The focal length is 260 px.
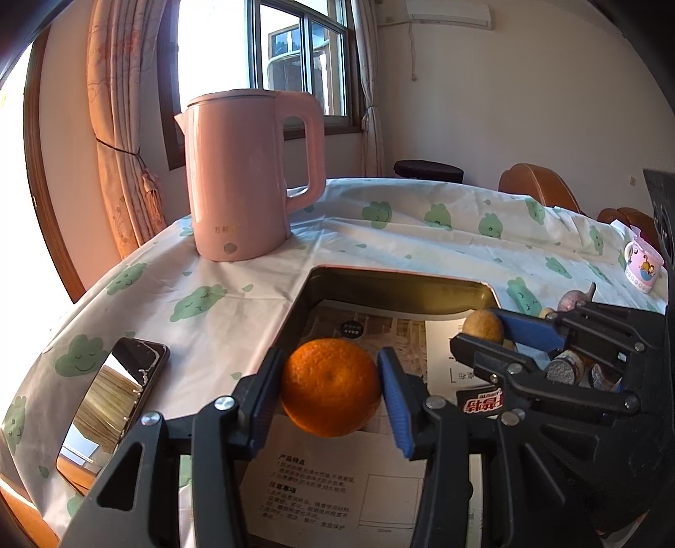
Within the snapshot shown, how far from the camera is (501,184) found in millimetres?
1654

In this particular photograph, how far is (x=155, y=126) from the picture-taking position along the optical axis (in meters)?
0.626

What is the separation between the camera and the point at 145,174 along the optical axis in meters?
0.599

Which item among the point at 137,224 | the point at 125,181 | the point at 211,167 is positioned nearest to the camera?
the point at 211,167

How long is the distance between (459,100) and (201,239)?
2502mm

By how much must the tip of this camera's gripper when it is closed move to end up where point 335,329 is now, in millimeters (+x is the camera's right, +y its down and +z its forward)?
(4, -2, 77)

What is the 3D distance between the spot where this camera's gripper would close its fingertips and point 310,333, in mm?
76

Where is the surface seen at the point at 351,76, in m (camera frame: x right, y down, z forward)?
(0.180, -1.820, 1.656)

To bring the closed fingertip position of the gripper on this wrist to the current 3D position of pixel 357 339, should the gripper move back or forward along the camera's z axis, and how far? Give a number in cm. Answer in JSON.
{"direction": "forward", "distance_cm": 6.9}

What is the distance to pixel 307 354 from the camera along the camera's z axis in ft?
0.350

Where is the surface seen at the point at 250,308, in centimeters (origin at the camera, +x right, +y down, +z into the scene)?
(-7.6, 1.9, 23.7)

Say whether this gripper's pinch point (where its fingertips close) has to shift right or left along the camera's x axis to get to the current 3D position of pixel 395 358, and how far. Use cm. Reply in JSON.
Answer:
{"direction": "right", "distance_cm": 2.8}

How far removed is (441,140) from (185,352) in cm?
255.7

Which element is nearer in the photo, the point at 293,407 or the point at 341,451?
the point at 293,407

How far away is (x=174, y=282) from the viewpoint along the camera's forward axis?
27.7 cm

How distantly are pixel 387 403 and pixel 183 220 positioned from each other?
452mm

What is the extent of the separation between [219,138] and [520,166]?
5.738ft

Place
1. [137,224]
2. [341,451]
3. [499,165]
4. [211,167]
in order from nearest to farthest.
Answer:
1. [341,451]
2. [211,167]
3. [137,224]
4. [499,165]

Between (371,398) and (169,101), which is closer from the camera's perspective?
(371,398)

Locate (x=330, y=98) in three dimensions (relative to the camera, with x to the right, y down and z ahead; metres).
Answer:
(0.006, -1.571, 1.711)

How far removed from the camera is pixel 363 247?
1.063ft

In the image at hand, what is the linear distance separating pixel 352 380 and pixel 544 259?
390 millimetres

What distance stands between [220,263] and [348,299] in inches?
7.26

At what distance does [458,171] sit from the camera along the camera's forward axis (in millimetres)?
1716

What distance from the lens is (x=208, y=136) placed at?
0.754 feet

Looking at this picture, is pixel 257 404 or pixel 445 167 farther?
pixel 445 167

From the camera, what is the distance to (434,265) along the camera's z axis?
286mm
